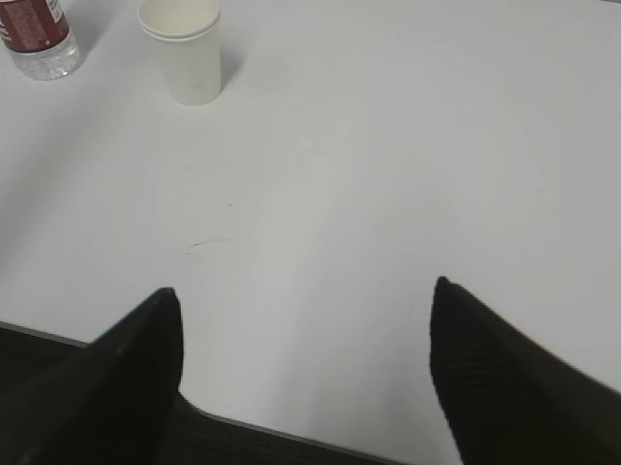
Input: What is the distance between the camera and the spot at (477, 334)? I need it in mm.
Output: Roughly 95 mm.
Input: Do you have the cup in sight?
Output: Yes
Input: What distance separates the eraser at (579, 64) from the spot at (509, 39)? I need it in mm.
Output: I can't tell, because I don't see any eraser.
